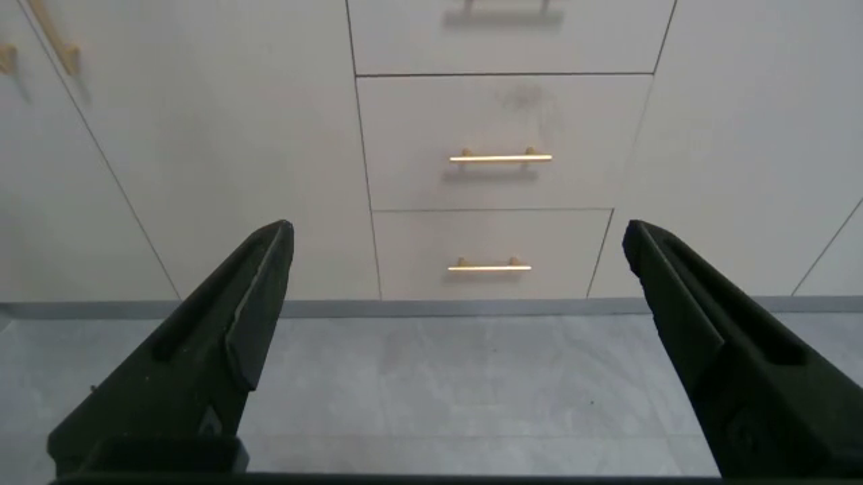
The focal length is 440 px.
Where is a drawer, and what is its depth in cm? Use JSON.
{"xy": [549, 237], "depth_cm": 77.2}
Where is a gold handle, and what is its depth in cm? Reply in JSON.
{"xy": [68, 51], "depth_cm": 56.8}
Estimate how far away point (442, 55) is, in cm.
57.3
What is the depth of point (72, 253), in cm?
79.8
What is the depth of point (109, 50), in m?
0.568
